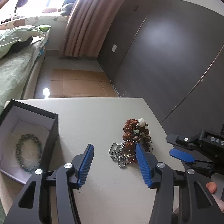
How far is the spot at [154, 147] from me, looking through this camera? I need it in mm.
251 mm.
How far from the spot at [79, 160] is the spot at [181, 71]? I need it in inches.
28.0 in.
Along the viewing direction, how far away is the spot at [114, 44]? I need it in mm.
1135 mm.
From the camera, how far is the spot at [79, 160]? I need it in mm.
82 mm.
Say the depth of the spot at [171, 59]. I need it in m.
0.573 m.
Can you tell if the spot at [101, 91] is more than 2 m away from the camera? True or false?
False.
